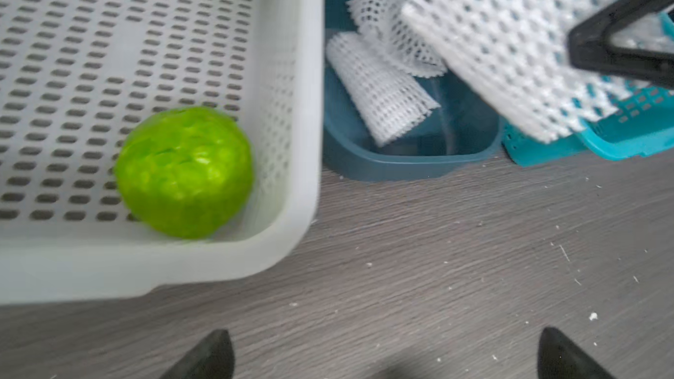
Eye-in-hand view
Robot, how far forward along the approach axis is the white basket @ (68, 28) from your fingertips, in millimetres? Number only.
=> 199
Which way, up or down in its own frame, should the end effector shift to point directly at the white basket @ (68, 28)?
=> up
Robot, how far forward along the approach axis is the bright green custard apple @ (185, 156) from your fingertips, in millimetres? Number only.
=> 93
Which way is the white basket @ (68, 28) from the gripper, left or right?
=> left
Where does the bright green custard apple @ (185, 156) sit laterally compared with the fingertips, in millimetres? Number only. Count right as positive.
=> -100
